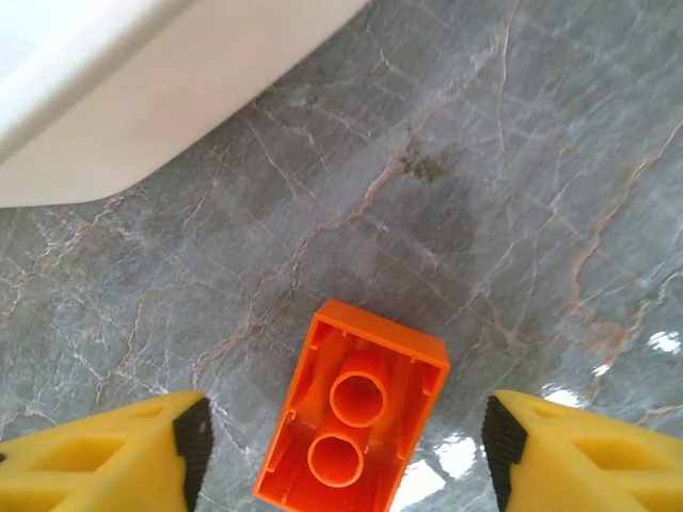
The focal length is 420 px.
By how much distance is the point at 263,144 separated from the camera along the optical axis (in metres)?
0.116

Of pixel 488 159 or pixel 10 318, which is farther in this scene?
pixel 10 318

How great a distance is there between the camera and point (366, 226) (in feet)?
0.371

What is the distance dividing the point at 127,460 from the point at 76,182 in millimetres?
61

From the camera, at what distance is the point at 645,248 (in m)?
0.102

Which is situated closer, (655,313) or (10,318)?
(655,313)

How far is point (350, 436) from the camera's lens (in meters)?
0.095

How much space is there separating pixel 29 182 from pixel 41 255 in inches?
2.67

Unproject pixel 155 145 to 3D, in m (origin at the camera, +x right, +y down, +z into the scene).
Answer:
(-0.044, -0.025, 0.095)

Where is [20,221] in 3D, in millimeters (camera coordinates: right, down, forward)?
(-102, -10, 130)

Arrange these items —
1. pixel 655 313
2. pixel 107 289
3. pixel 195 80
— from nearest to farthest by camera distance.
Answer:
pixel 195 80
pixel 655 313
pixel 107 289

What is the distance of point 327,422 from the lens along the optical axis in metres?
0.099

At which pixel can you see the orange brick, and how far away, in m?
(358, 421), 0.095 m

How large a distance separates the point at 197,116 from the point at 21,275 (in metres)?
0.088

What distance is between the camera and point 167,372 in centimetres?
12.6

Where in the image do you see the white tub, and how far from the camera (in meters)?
(139, 76), 0.062 meters

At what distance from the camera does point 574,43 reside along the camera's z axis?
0.101 m

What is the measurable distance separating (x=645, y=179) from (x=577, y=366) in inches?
1.95

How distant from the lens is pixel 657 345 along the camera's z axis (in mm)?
104
